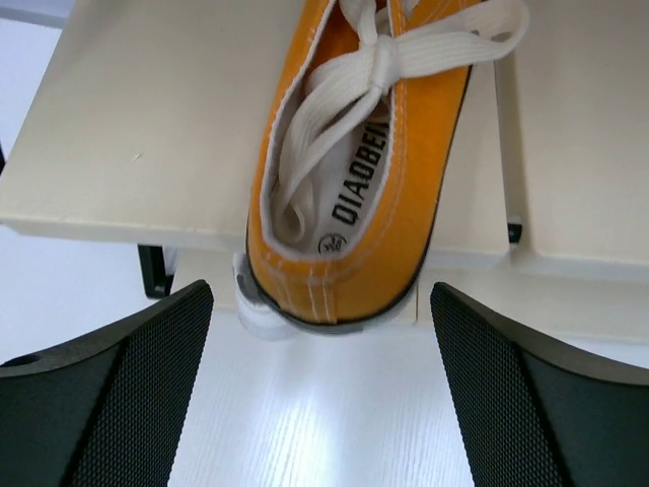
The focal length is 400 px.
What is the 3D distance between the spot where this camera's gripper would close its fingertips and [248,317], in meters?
0.18

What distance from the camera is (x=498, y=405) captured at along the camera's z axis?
0.306ft

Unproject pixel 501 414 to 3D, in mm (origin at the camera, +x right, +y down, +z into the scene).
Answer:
(41, 40, 91)

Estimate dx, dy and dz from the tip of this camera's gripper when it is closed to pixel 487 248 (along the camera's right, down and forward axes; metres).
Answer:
(0.070, -0.016, 0.015)

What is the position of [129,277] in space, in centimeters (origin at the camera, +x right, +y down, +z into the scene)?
(-19.8, 3.5, 39.8)

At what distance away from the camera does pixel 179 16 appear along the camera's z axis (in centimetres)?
20.9

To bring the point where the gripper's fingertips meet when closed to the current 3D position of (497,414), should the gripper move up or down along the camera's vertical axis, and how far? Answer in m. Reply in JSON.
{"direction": "down", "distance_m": 0.023}

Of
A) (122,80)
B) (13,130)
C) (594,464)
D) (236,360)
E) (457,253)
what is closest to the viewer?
(594,464)

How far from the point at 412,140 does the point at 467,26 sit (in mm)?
49

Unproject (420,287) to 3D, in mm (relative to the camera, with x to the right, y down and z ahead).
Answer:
(87, 41, 365)

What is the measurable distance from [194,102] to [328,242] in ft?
0.34

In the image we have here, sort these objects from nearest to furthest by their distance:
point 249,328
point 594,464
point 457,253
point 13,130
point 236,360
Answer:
1. point 594,464
2. point 457,253
3. point 249,328
4. point 236,360
5. point 13,130

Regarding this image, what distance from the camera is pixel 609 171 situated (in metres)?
0.18

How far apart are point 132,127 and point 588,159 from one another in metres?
0.21

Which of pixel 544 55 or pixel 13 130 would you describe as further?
pixel 13 130

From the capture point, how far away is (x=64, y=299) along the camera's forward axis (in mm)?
392

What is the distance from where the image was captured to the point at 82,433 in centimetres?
7.2

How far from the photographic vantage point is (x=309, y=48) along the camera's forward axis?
0.12 m

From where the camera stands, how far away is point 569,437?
66 millimetres

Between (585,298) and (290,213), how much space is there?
35.1 centimetres

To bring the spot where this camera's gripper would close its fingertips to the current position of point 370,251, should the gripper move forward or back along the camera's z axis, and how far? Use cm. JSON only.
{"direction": "back", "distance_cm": 4.9}

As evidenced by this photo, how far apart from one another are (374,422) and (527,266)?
0.24 m

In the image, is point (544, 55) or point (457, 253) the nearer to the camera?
point (457, 253)

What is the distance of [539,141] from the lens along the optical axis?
0.595 feet

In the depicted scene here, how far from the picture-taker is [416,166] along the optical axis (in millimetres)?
120

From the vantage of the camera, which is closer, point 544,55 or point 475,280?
point 544,55

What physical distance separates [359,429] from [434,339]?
0.351ft
